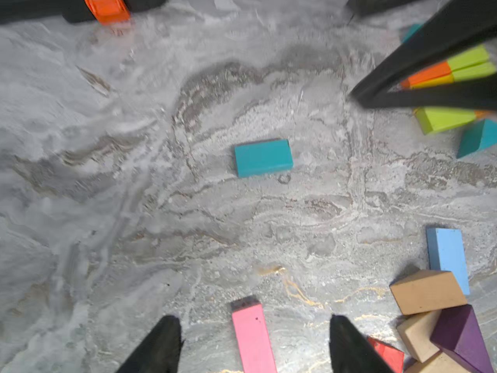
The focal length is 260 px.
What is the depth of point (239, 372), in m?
0.242
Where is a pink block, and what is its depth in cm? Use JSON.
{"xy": [253, 351], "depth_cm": 23.5}
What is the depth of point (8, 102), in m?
0.290
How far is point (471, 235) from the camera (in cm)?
28.8
